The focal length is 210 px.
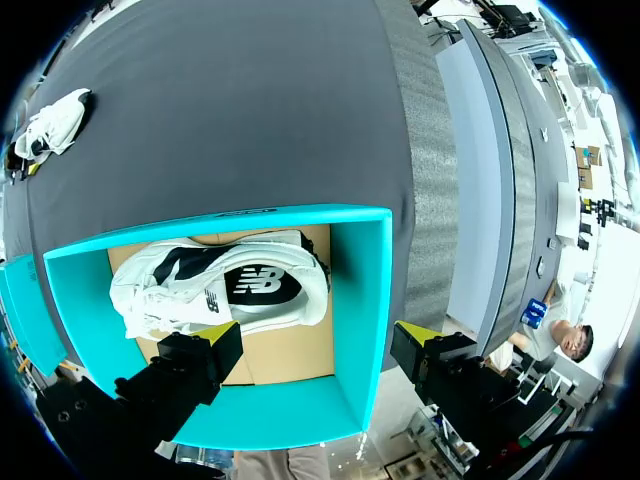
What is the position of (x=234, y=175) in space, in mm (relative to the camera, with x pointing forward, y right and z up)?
(240, -105, 87)

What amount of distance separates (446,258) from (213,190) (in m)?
0.40

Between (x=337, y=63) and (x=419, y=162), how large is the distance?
20.7cm

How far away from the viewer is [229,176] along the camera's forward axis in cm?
23.9

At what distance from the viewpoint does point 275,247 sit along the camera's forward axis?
0.612 ft

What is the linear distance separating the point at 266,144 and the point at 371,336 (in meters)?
0.25

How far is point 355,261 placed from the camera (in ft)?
0.67

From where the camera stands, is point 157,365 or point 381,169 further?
point 381,169

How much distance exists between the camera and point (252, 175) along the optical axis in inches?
9.67

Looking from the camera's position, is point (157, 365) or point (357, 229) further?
point (357, 229)

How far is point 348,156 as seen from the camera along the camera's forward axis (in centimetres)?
26.8

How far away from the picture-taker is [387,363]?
356 millimetres

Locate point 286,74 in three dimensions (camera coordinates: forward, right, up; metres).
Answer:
(0.223, -0.045, 0.240)

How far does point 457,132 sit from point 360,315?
2.396 feet

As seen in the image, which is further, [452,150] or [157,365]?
[452,150]

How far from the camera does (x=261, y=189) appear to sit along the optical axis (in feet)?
0.83

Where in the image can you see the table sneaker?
(55, 124)

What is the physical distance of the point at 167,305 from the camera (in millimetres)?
159

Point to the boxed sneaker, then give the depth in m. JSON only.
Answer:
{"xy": [221, 285], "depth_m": 0.176}
